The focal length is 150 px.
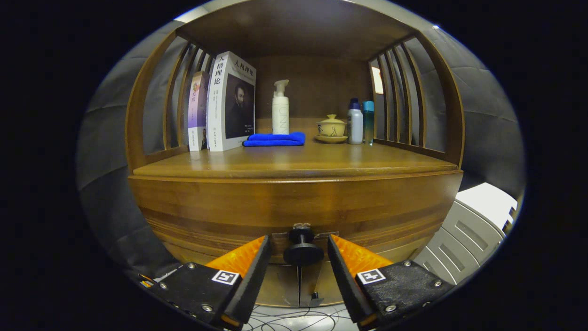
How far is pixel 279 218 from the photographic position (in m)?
0.140

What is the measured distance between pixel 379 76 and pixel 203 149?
1.956 ft

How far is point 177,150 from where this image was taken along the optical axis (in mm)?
290

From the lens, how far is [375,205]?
13.9 cm

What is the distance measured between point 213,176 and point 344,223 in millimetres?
142

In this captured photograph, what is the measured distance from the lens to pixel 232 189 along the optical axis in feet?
0.435

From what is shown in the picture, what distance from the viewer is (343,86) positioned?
0.506 meters

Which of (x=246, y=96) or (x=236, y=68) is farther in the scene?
(x=246, y=96)

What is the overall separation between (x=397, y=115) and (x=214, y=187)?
0.450 metres

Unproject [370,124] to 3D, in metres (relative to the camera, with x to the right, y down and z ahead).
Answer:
(0.232, -0.147, 0.412)

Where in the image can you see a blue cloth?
[274, 139]

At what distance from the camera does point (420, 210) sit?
0.146 m

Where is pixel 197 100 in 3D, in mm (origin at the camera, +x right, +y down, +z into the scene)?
(-241, -188, 299)

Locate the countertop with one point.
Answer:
(293,161)

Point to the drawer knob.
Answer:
(302, 247)

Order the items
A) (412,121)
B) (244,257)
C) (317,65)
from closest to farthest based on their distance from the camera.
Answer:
(244,257)
(412,121)
(317,65)

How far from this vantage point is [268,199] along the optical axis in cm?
13.5

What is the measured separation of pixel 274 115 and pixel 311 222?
1.280 feet

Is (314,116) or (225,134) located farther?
(314,116)

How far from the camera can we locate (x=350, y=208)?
0.456ft
